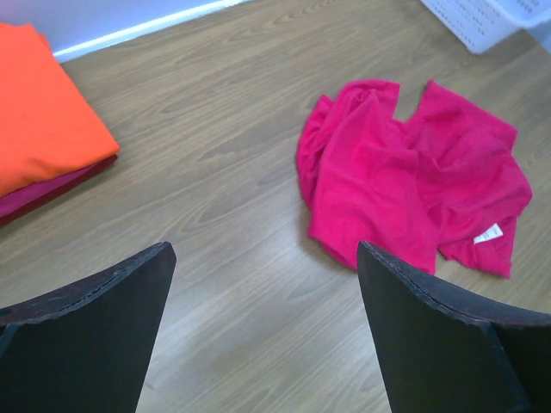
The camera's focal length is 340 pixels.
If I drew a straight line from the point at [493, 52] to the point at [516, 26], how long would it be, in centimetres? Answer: Approximately 8.8cm.
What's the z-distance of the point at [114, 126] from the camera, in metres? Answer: Approximately 0.459m.
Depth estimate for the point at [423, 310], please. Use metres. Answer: Approximately 0.083m.
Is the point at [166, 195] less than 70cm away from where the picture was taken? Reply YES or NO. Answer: YES.
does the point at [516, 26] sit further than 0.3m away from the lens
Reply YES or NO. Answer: YES.
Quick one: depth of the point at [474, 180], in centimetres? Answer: Approximately 52.2cm.
